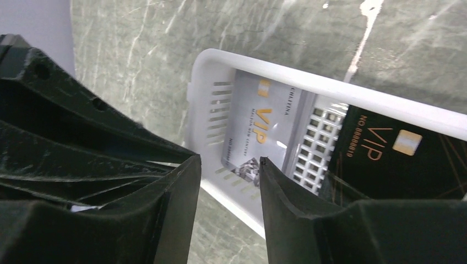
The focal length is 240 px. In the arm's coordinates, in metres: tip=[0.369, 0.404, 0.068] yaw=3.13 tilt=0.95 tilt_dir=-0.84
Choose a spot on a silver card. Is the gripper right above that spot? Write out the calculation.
Silver card: at (259, 126)
Going straight down, the gripper lands at: (264, 148)
Offset right in the image ≈ -0.005 m
Offset up in the image ≈ 0.016 m
Image right, in the arm's axes = (cos(yaw), sin(yaw)) = (cos(3.13), sin(3.13)) = (-1.000, 0.012)
Image up, in the arm's axes = (-sin(yaw), cos(yaw)) = (-0.012, -1.000)
Move = offset right × image right + offset up × image up = -0.005 × (-1.000, 0.012) + 0.016 × (-0.012, -1.000) = (0.005, -0.016) m
Target = tip + move = (0.369, 0.404) + (0.005, -0.016) = (0.374, 0.388) m
Distance to move = √(0.005² + (-0.016)²) = 0.017 m
Lined up (within 0.02 m)? 0.017 < 0.02, so yes
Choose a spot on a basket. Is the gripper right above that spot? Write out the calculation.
Basket: at (330, 88)
Going straight down, the gripper lands at: (264, 148)
Offset right in the image ≈ 0.056 m
Offset up in the image ≈ 0.047 m
Image right, in the arm's axes = (cos(yaw), sin(yaw)) = (cos(3.13), sin(3.13)) = (-1.000, 0.012)
Image up, in the arm's axes = (-sin(yaw), cos(yaw)) = (-0.012, -1.000)
Move = offset right × image right + offset up × image up = 0.056 × (-1.000, 0.012) + 0.047 × (-0.012, -1.000) = (-0.057, -0.046) m
Target = tip + move = (0.369, 0.404) + (-0.057, -0.046) = (0.312, 0.358) m
Distance to move = √((-0.057)² + (-0.046)²) = 0.073 m
Lined up (within 0.02 m)? 0.073 ≥ 0.02, so no
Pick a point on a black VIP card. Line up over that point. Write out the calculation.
Black VIP card: at (396, 148)
Going straight down, the gripper lands at: (264, 148)
Offset right in the image ≈ 0.080 m
Offset up in the image ≈ 0.014 m
Image right, in the arm's axes = (cos(yaw), sin(yaw)) = (cos(3.13), sin(3.13)) = (-1.000, 0.012)
Image up, in the arm's axes = (-sin(yaw), cos(yaw)) = (-0.012, -1.000)
Move = offset right × image right + offset up × image up = 0.080 × (-1.000, 0.012) + 0.014 × (-0.012, -1.000) = (-0.080, -0.013) m
Target = tip + move = (0.369, 0.404) + (-0.080, -0.013) = (0.289, 0.391) m
Distance to move = √((-0.080)² + (-0.013)²) = 0.081 m
Lined up before the move (within 0.02 m)? 0.081 ≥ 0.02, so no
